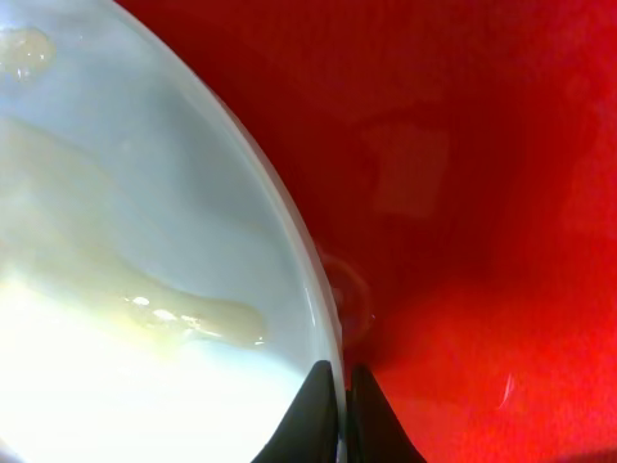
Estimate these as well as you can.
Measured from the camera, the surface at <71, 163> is 118 millimeters away.
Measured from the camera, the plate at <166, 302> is 119 millimeters away.
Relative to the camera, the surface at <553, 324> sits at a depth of 83 millimeters.
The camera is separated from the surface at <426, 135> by 81 millimeters.
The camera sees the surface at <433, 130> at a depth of 81 millimeters.
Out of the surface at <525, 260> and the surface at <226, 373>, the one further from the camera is the surface at <226, 373>.
